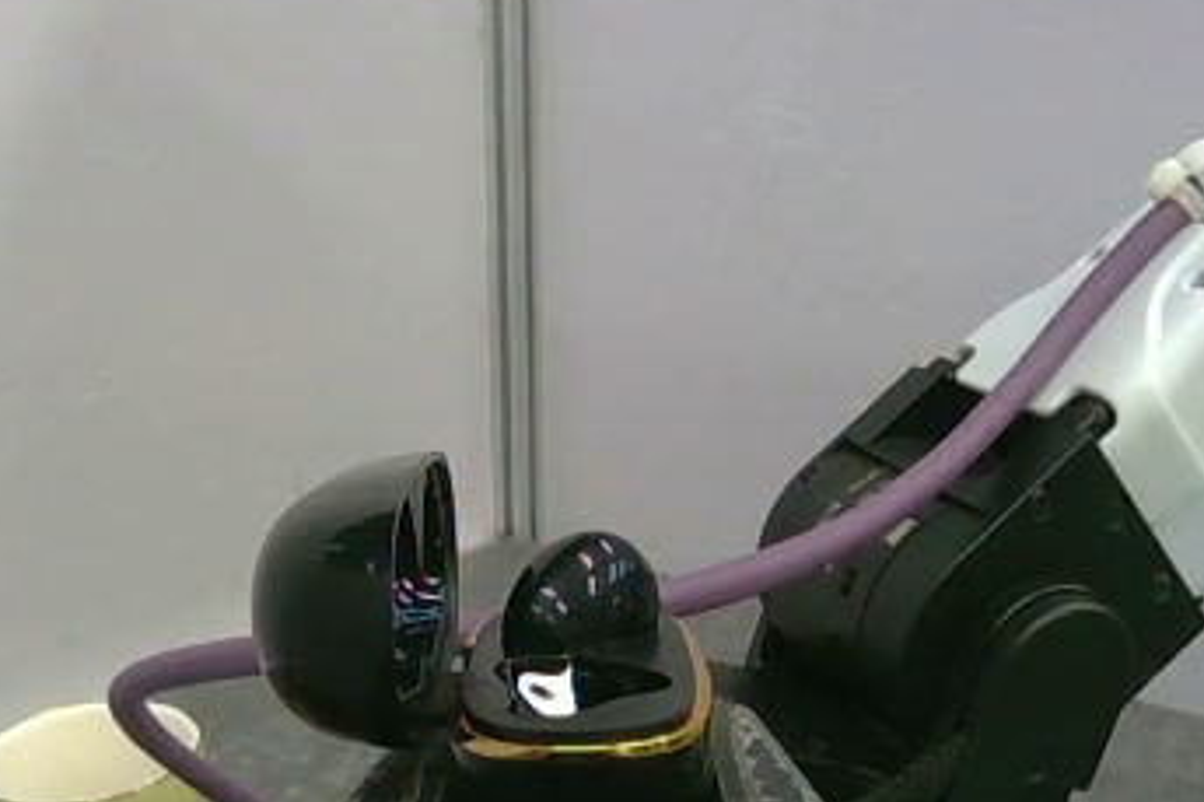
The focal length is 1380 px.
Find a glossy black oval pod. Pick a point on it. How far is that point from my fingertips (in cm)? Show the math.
Where the fingertips would meet: pixel (592, 742), depth ≈ 14.9 cm
Glossy black oval pod: pixel (358, 562), depth ≈ 11.0 cm
Forward = object depth − fingertip depth = 11.0 − 14.9 = -3.9 cm
Right of the fingertips ≈ -1.8 cm
Down from the fingertips ≈ -1.9 cm
Straight-line distance = √(forward² + right² + down²) = √((-3.9)² + (-1.8)² + (-1.9)²) = 4.7 cm
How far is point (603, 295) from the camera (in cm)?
102.2
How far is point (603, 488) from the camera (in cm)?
107.4
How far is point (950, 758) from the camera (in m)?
0.259
